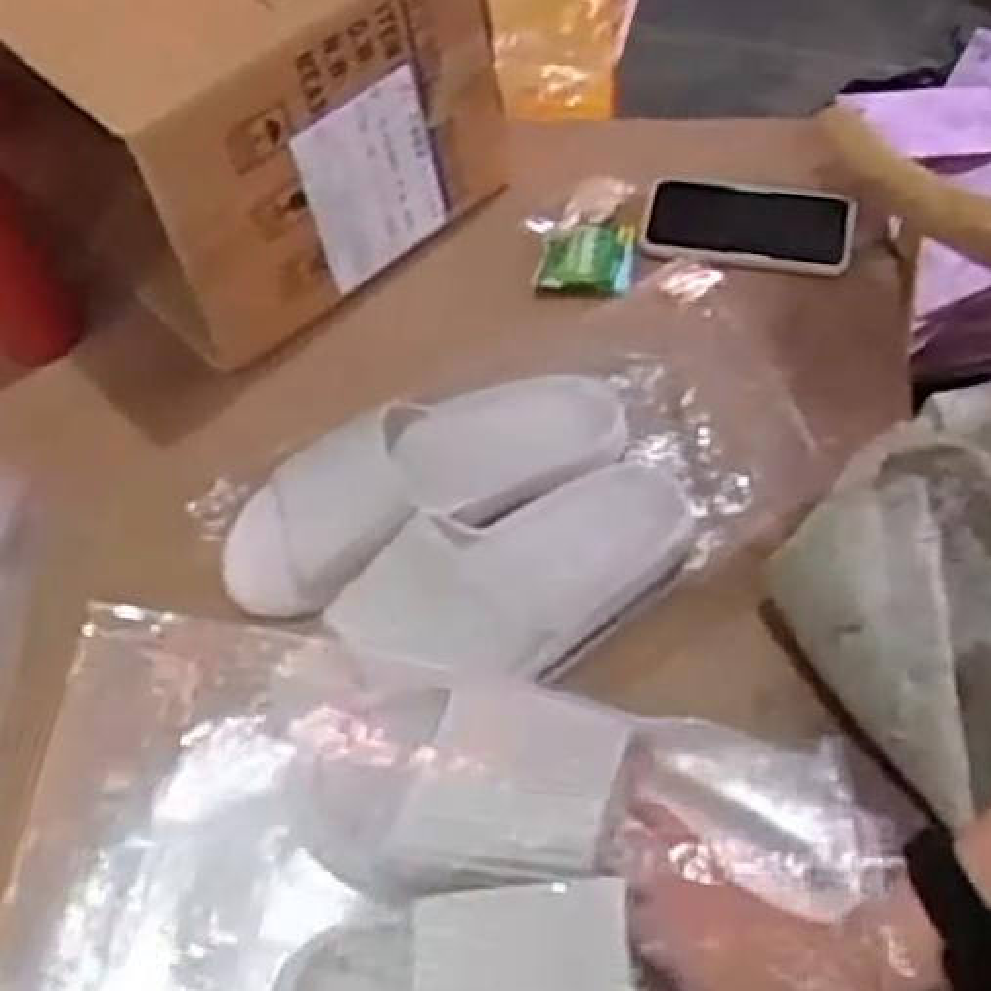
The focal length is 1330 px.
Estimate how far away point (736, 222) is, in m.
1.042
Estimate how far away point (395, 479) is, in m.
0.849
